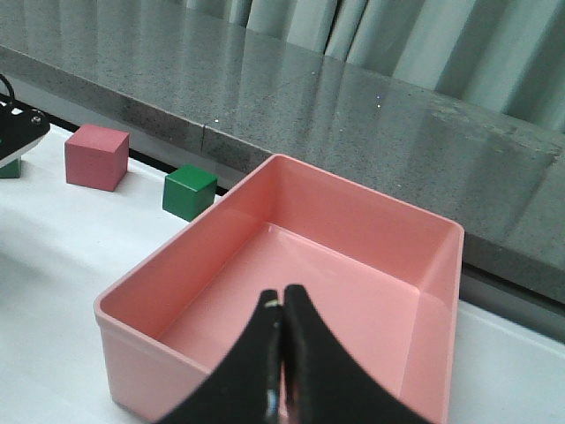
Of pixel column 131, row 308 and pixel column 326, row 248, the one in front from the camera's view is pixel column 131, row 308.
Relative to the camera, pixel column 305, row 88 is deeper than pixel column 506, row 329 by 305 millimeters.
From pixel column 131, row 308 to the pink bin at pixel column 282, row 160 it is 267 millimeters.
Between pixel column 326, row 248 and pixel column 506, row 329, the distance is 232 millimeters.
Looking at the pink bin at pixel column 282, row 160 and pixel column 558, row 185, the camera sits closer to the pink bin at pixel column 282, row 160.
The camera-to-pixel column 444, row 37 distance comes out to 1017 millimeters.
